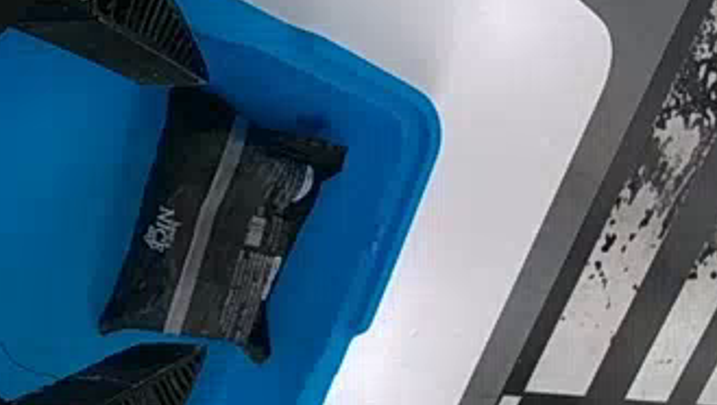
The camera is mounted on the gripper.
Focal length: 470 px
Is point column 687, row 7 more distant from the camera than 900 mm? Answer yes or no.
yes
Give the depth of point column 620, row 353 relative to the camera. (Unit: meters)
Somewhere near 1.962 m.
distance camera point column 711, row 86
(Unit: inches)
I'd say 66.0 in.
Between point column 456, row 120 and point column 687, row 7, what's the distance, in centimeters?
Approximately 165.8 cm.
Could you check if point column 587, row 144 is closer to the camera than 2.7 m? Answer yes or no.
yes
